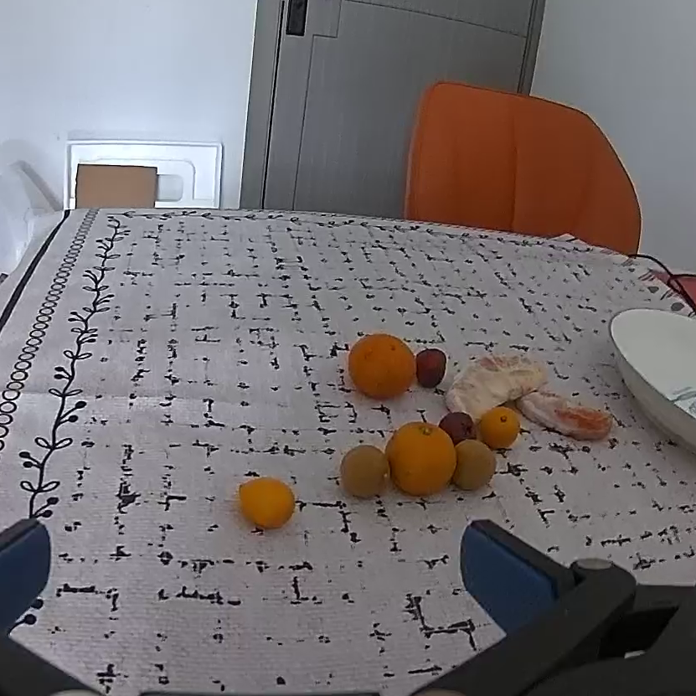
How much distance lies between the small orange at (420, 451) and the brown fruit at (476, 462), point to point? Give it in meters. 0.036 meters
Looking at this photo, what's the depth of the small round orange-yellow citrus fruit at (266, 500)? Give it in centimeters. Depth: 28.9 centimeters.
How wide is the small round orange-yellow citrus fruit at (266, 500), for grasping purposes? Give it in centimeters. Probably around 2.6 centimeters.
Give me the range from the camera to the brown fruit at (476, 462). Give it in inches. Close to 12.6 inches.
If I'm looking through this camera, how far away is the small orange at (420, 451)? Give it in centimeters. 31.1 centimeters or so.
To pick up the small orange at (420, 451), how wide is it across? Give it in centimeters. The small orange at (420, 451): about 3.6 centimeters.
